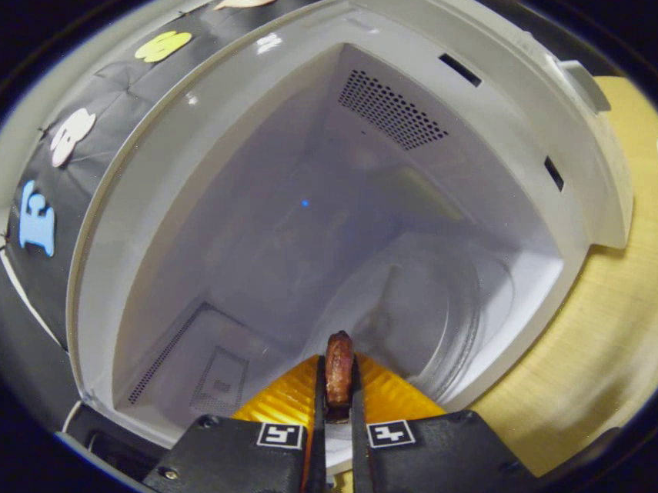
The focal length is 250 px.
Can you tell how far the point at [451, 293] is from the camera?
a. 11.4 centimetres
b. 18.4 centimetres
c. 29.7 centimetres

b

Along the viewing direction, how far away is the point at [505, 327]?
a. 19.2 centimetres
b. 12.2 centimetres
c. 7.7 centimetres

b

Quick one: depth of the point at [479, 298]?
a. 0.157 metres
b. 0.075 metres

a

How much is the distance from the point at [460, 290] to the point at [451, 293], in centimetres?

0.9 centimetres

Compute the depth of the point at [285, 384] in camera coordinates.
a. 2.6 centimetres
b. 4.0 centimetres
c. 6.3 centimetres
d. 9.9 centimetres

d

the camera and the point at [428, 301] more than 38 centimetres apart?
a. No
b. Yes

a

